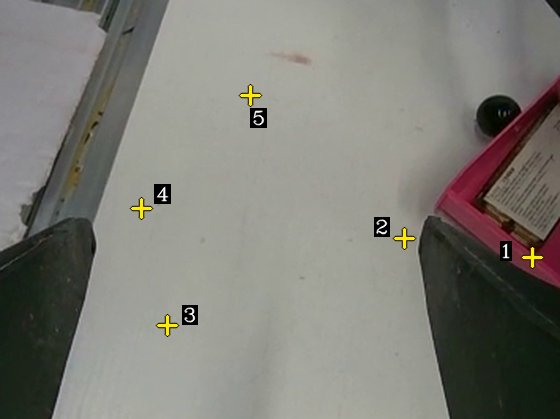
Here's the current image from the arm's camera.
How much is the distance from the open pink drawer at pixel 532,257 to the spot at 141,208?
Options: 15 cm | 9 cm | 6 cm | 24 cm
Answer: 24 cm
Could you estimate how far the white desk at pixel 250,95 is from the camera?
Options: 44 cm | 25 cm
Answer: 44 cm
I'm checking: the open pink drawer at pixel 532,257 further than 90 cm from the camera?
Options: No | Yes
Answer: No
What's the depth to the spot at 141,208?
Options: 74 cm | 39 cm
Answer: 39 cm
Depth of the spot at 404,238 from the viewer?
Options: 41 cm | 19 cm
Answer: 41 cm
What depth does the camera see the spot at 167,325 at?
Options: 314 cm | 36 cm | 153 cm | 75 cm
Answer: 36 cm
